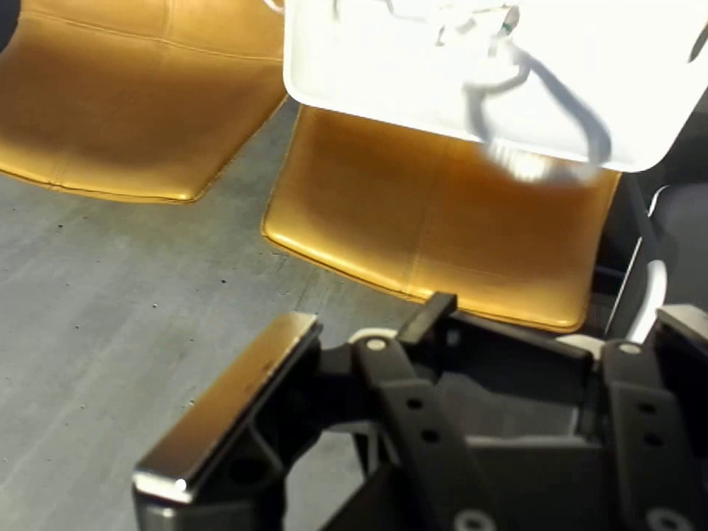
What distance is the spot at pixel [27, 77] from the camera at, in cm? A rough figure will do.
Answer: The camera is 70 cm from the spot at pixel [27, 77].
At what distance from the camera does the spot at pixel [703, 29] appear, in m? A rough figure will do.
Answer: It's 0.48 m away.
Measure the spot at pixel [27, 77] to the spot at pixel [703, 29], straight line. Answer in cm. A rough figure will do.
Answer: ~76 cm
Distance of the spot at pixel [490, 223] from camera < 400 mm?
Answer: no
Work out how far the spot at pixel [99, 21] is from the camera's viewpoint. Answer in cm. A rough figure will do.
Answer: Its depth is about 75 cm.
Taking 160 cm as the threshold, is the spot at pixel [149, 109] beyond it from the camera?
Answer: no
